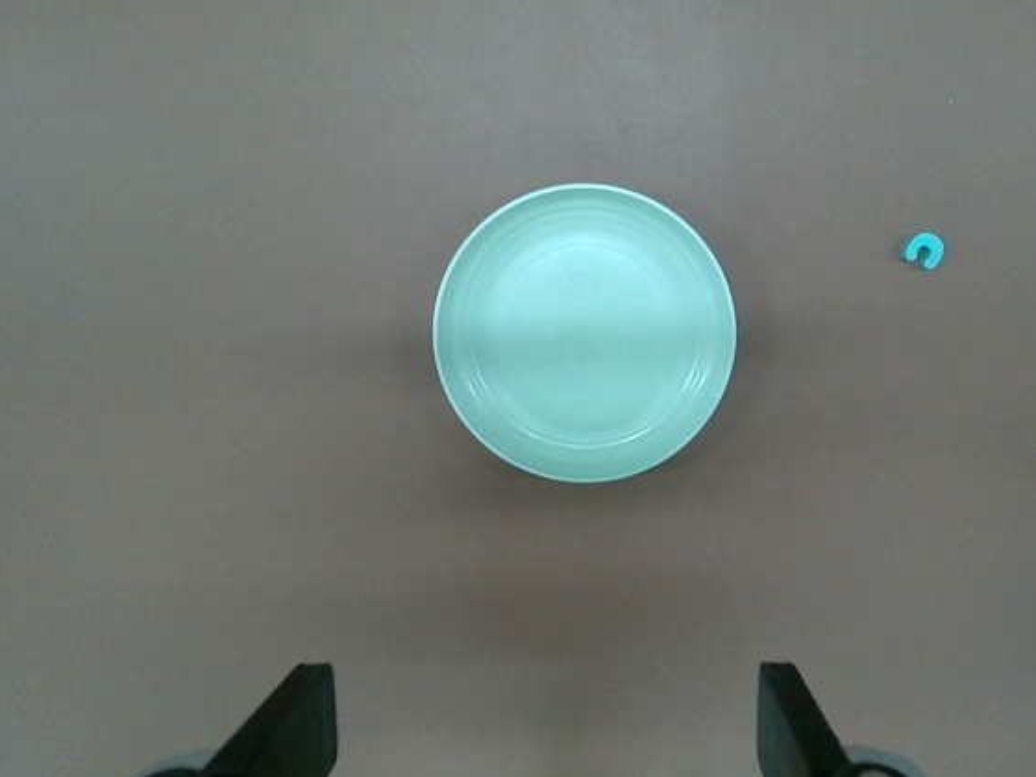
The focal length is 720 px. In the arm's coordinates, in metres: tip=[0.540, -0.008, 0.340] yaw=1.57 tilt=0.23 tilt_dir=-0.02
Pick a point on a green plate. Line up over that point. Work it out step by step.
Green plate: pixel (585, 320)
Spot straight below the gripper: (579, 342)
Gap right in the picture ≈ 0.004 m
Gap up in the picture ≈ 0.014 m
Picture right, in the arm's axes = (cos(yaw), sin(yaw)) = (cos(1.57), sin(1.57)) = (0.001, 1.000)
Picture up, in the arm's axes = (-sin(yaw), cos(yaw)) = (-1.000, 0.001)
Move = gap right × picture right + gap up × picture up = 0.004 × (0.001, 1.000) + 0.014 × (-1.000, 0.001) = (-0.014, 0.004) m
New position = tip + move = (0.540, -0.008) + (-0.014, 0.004) = (0.526, -0.004) m
Length of the move = √((-0.014)² + 0.004²) = 0.015 m
Lined up to begin with (within 0.02 m)? 0.015 < 0.02, so yes
